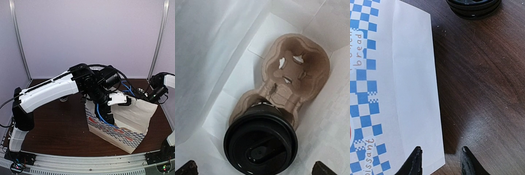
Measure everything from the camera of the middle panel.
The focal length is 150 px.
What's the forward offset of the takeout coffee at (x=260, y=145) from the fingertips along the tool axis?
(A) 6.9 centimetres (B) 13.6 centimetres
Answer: A
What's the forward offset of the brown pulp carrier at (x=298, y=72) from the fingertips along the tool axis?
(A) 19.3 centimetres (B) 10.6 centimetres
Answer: A
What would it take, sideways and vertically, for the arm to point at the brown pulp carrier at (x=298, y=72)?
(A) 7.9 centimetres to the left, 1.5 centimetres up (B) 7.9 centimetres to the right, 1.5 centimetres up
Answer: B
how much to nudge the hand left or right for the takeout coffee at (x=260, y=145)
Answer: 0.7 centimetres to the right.
